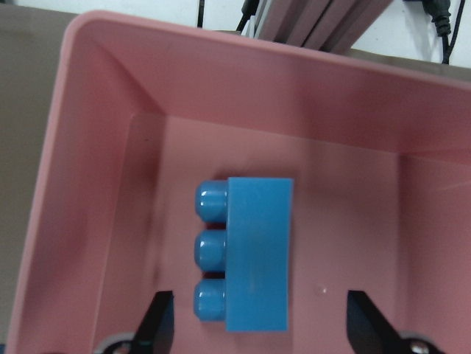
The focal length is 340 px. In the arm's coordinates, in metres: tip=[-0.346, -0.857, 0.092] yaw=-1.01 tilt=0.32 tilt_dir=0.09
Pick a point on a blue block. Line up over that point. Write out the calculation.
Blue block: at (249, 250)
Spot straight below the gripper: (245, 286)
Error right in the picture ≈ 0.003 m
Error up in the picture ≈ 0.022 m
Picture right, in the arm's axes = (cos(yaw), sin(yaw)) = (cos(-1.01), sin(-1.01)) = (0.532, -0.847)
Picture up, in the arm's axes = (-sin(yaw), cos(yaw)) = (0.847, 0.532)
Move = error right * picture right + error up * picture up = 0.003 * (0.532, -0.847) + 0.022 * (0.847, 0.532) = (0.020, 0.009) m
Goal = tip + move = (-0.346, -0.857) + (0.020, 0.009) = (-0.326, -0.848) m
Length of the move = sqrt(0.020^2 + 0.009^2) = 0.022 m
Lined up before the move (within 0.02 m)? 0.022 >= 0.02, so no
